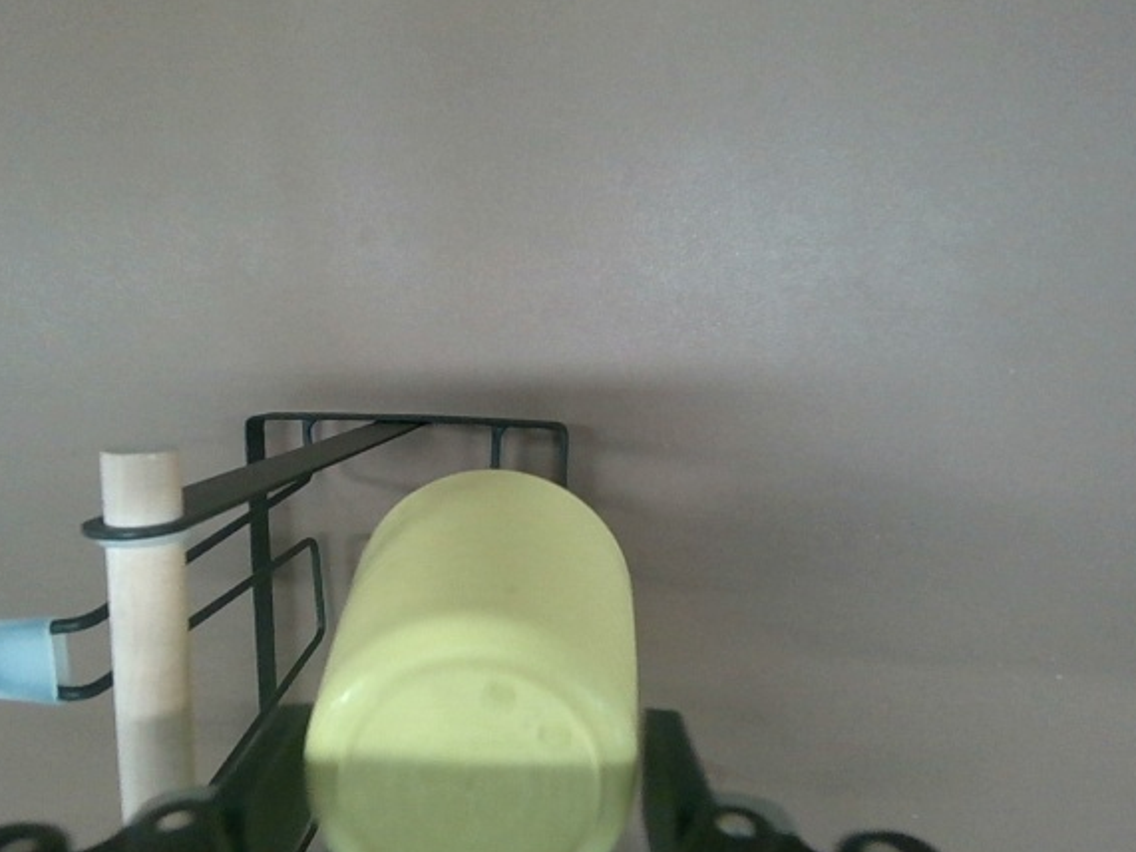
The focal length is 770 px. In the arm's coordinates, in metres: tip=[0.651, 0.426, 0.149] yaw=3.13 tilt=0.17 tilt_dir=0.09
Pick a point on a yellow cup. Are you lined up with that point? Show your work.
Yellow cup: pixel (472, 699)
Spot straight below the gripper: (483, 743)
Gap right in the image ≈ 0.005 m
Gap up in the image ≈ 0.022 m
Image right, in the arm's axes = (cos(yaw), sin(yaw)) = (cos(3.13), sin(3.13)) = (-1.000, 0.012)
Image up, in the arm's axes = (-sin(yaw), cos(yaw)) = (-0.012, -1.000)
Move = gap right × image right + gap up × image up = 0.005 × (-1.000, 0.012) + 0.022 × (-0.012, -1.000) = (-0.005, -0.022) m
Target = tip + move = (0.651, 0.426) + (-0.005, -0.022) = (0.646, 0.404) m
Distance to move = √((-0.005)² + (-0.022)²) = 0.023 m
Lined up (within 0.02 m)? 0.023 ≥ 0.02, so no
